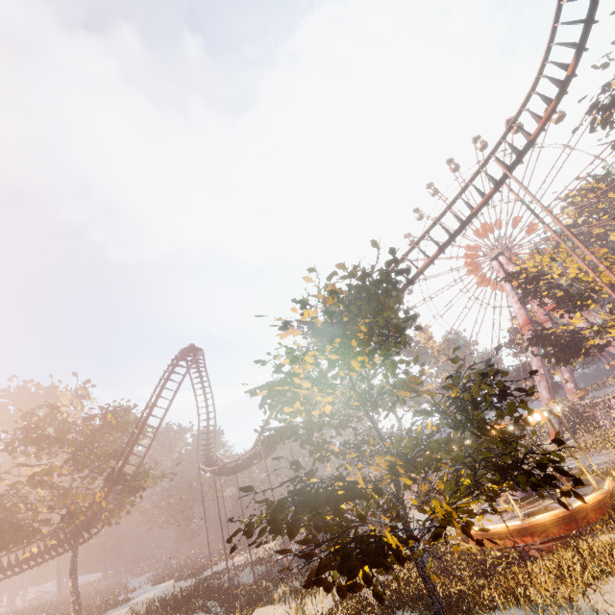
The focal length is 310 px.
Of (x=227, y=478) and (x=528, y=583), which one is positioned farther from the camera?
(x=227, y=478)

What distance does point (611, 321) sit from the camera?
28.5 m

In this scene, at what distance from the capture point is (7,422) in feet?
202

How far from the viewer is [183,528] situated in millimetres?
77188

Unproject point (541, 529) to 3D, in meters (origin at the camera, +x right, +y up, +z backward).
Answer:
(10.08, -9.58, -13.24)

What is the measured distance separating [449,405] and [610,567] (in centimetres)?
709

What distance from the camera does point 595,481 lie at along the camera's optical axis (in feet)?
45.7

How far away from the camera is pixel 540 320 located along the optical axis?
4766 cm

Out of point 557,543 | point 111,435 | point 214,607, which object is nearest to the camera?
point 557,543

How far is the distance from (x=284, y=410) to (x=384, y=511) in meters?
3.18

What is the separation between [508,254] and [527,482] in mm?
54985

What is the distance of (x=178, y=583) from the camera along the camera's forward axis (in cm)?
3603

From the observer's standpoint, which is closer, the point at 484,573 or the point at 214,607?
the point at 484,573

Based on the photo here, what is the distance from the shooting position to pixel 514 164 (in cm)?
1688

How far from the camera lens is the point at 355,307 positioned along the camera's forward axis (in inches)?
226

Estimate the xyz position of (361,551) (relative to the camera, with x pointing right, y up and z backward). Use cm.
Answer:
(61, -273, -345)

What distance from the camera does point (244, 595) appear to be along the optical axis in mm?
24781

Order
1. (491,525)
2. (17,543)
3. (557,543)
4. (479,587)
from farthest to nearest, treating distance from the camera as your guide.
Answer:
(17,543), (491,525), (557,543), (479,587)

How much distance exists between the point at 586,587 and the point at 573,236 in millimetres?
13038

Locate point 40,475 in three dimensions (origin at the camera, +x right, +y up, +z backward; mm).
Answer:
(-21409, -13462, -24688)

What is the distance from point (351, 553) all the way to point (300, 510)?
711 mm

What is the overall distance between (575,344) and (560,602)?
27.4 meters

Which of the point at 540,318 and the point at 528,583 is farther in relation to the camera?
the point at 540,318
